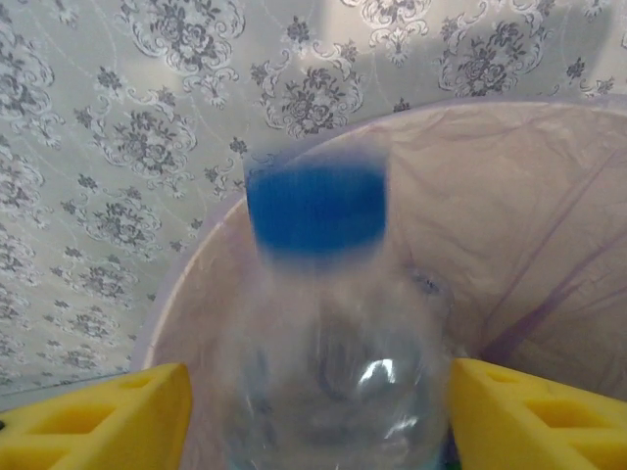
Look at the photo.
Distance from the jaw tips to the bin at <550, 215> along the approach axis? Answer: 14.5 cm
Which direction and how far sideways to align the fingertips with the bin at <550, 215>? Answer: 14.3 cm to the right
